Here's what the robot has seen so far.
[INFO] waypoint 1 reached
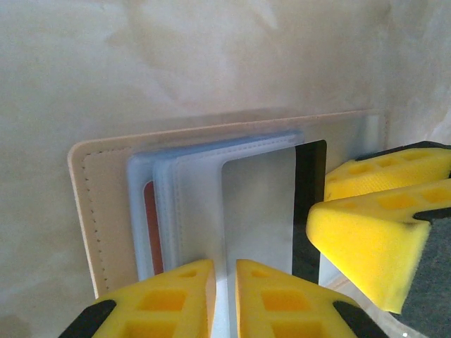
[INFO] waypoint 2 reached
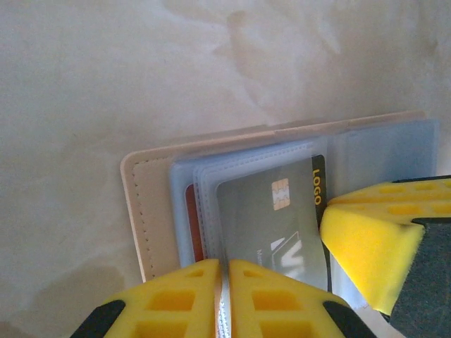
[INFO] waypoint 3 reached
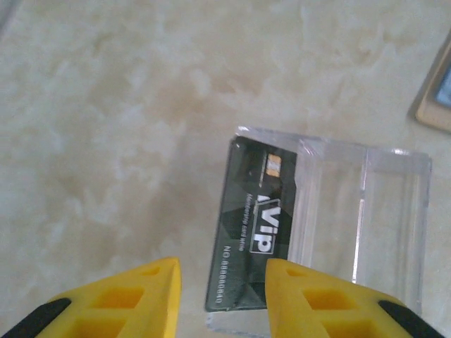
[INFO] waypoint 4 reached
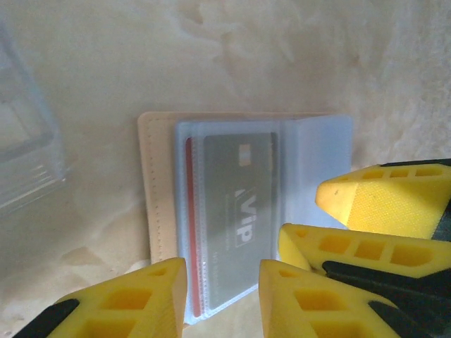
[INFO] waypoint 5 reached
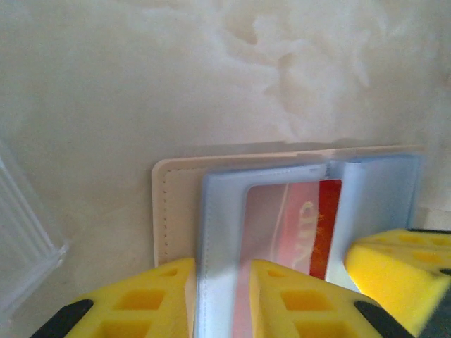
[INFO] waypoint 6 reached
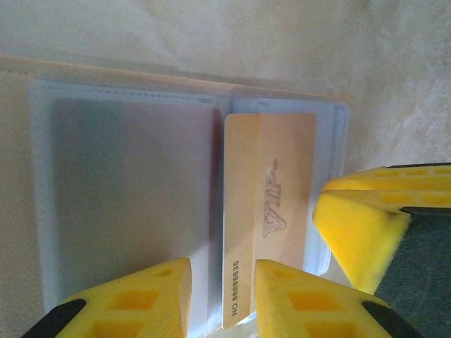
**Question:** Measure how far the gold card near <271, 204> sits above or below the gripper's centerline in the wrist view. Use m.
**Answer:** Up: 0.009 metres

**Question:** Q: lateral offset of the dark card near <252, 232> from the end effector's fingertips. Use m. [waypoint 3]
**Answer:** Right: 0.015 metres

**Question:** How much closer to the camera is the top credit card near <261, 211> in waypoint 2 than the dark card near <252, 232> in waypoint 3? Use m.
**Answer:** 0.037 metres

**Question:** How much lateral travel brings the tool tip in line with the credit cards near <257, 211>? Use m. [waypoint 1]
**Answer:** Right: 0.014 metres

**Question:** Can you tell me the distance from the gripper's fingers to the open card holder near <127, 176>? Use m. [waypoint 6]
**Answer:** 0.045 metres

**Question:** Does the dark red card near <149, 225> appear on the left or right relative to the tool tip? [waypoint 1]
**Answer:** Left

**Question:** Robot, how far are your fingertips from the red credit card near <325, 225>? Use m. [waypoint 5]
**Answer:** 0.056 metres

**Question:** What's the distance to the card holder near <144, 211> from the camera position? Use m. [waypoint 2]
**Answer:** 0.090 metres

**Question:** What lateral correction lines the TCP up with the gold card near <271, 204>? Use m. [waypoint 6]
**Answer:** Right: 0.020 metres

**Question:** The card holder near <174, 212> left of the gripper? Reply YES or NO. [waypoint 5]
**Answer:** YES

